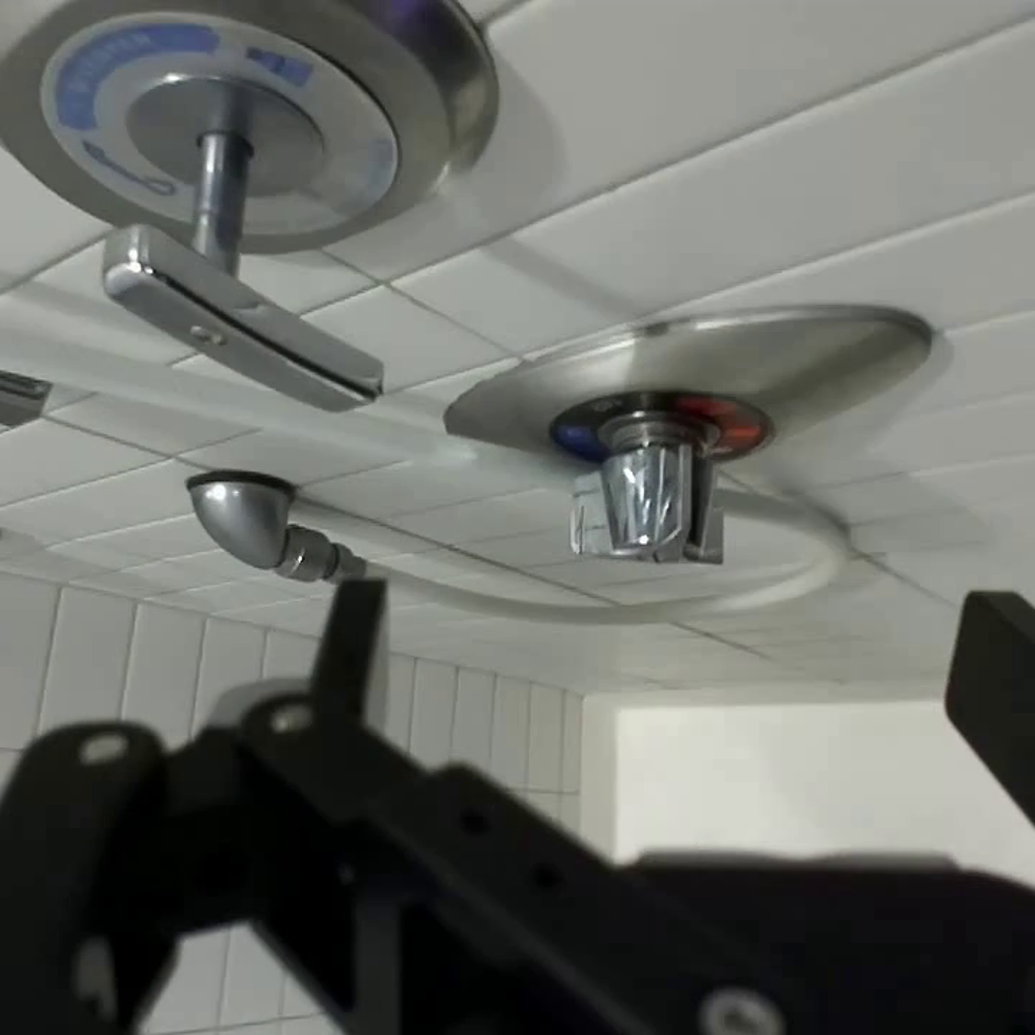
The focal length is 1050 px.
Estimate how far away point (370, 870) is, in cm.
9.4
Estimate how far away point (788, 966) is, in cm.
8.4
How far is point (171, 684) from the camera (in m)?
0.97
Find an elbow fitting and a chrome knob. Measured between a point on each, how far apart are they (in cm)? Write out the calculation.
Elbow fitting: pixel (240, 518), depth ≈ 59.1 cm
Chrome knob: pixel (649, 498), depth ≈ 44.6 cm
Offset across the image ≈ 20.7 cm
Depth offset = 59.1 − 44.6 = 14.5 cm
Straight-line distance = √(offset across the image² + depth offset²) = √(20.7² + 14.5²) = 25.3 cm
